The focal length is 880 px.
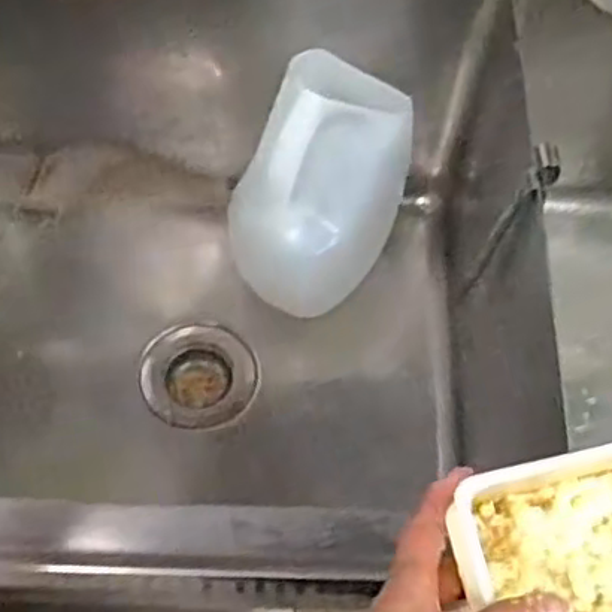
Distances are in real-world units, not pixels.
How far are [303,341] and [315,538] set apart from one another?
1.623ft

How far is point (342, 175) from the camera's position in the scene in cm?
74.8

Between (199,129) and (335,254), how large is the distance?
205 millimetres

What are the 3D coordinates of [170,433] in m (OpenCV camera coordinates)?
(-0.129, 0.122, 0.830)

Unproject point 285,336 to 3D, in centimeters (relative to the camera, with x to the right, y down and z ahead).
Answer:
(-2.3, 3.5, 98.4)

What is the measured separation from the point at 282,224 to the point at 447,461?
0.268 m

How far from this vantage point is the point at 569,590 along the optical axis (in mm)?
404

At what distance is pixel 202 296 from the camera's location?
1.067 meters

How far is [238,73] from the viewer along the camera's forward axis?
34.35 inches

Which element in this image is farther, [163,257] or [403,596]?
[163,257]

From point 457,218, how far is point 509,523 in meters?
0.540

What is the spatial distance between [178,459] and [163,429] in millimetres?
36

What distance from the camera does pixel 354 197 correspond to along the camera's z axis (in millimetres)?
769

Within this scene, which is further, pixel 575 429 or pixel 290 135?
pixel 575 429

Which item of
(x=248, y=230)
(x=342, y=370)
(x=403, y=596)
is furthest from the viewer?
(x=342, y=370)

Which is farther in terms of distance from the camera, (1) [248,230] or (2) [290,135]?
(1) [248,230]

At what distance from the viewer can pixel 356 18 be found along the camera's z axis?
81.8cm

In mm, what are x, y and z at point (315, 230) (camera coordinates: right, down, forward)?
(8, -67, 782)

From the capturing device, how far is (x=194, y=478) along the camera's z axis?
0.804 metres

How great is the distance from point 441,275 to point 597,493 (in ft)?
1.675

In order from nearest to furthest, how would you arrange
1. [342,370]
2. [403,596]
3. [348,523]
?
[403,596] → [348,523] → [342,370]

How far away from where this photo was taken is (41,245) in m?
1.056

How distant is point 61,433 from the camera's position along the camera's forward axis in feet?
2.788
